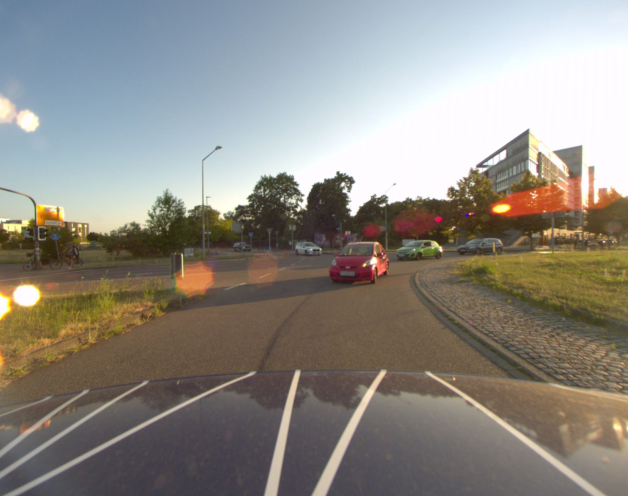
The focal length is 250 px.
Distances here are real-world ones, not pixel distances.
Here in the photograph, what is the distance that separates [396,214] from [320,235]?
119 ft

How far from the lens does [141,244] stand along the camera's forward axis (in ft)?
81.3

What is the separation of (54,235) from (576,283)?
3388cm

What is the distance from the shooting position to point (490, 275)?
9078 millimetres

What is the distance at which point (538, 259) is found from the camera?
15.9 meters

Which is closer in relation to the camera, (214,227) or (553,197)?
(553,197)

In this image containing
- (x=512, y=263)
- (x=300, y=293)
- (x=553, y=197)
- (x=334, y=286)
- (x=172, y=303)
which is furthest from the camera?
(x=553, y=197)

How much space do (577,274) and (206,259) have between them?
942 inches

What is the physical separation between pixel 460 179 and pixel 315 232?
26.5 meters

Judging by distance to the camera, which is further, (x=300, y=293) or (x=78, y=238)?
(x=78, y=238)

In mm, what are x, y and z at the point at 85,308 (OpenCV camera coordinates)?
(-5312, 1398, 5572)

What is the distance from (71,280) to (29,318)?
33.0 ft

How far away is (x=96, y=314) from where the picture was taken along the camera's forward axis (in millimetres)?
4967

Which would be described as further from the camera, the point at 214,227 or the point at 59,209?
the point at 214,227

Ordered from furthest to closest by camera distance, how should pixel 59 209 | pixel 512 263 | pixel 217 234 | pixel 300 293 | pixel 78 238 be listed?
pixel 217 234 → pixel 78 238 → pixel 59 209 → pixel 512 263 → pixel 300 293

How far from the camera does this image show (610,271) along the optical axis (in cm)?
1003

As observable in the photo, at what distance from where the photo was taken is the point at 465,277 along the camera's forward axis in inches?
387

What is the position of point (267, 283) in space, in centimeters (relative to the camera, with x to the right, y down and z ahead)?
(-190, 145, 1014)

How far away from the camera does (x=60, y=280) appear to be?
12.3 m

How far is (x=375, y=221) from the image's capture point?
61.0m

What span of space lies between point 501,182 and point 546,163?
10.9 metres

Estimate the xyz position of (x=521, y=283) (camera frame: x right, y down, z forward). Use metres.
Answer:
(6.08, 1.05, 7.91)

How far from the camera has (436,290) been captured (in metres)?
7.84
